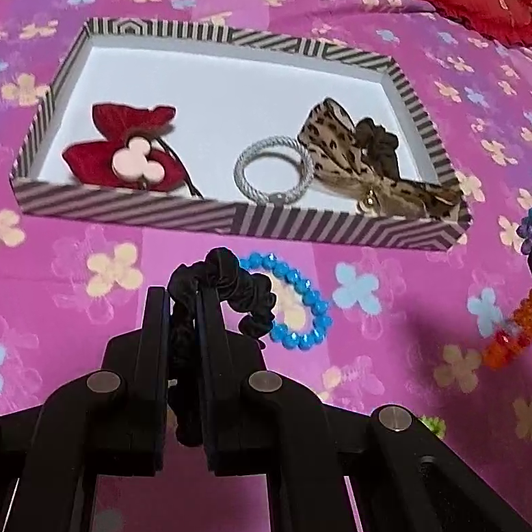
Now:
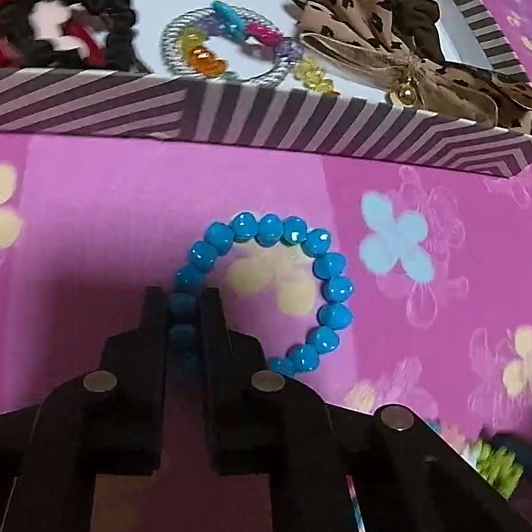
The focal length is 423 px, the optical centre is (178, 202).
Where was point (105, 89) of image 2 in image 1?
[189, 206]
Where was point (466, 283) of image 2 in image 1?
[404, 315]
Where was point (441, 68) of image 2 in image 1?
[394, 182]
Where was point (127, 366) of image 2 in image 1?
on the gripper
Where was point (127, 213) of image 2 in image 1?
hidden
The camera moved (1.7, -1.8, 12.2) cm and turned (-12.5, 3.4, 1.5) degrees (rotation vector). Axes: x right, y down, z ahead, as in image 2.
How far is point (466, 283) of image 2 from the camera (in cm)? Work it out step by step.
Same point in image 1: (404, 315)
Lens distortion: too large to triangulate
Depth by eye ≈ 14.5 cm
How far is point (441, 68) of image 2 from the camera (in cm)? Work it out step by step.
Same point in image 1: (394, 182)
Lens distortion: too large to triangulate
Depth by eye ≈ 17.1 cm
